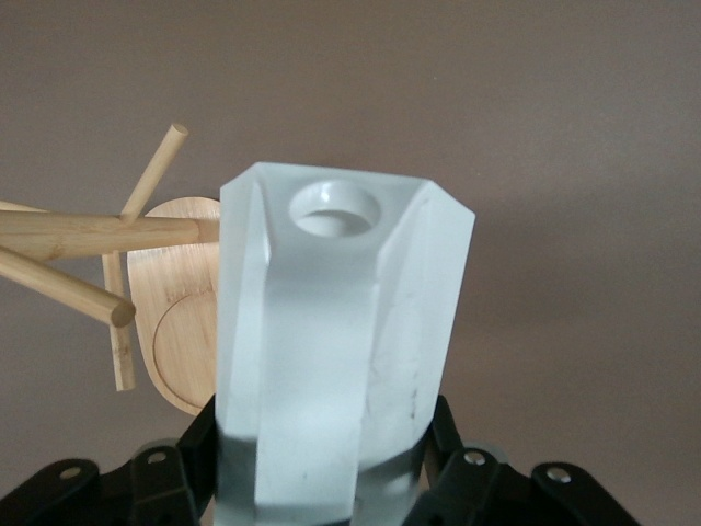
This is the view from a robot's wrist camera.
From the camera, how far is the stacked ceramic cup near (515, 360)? There isn't a stacked ceramic cup in this view.
